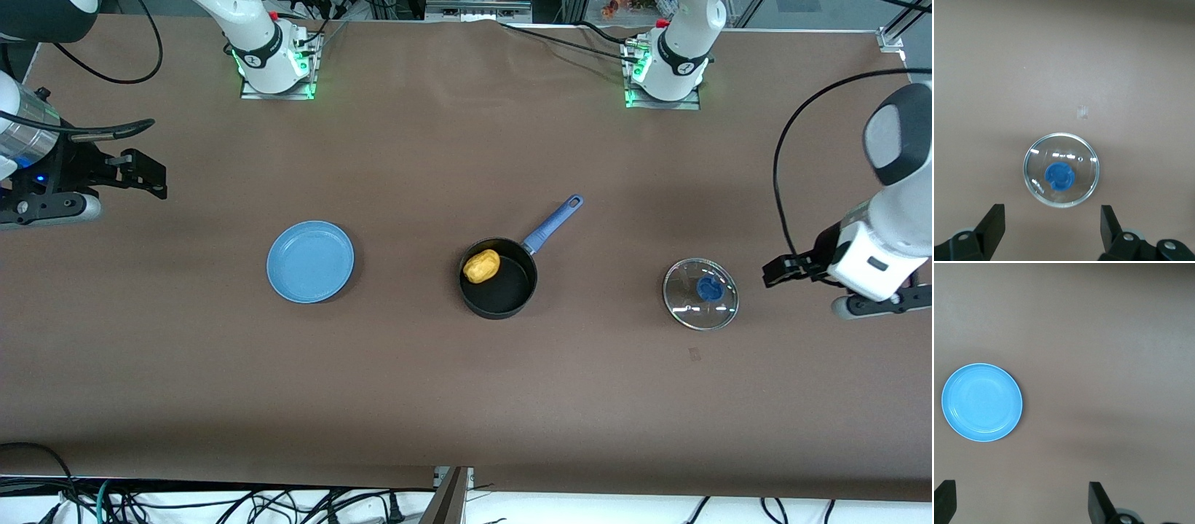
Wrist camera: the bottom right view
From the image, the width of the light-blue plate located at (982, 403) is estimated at 20.0 centimetres.
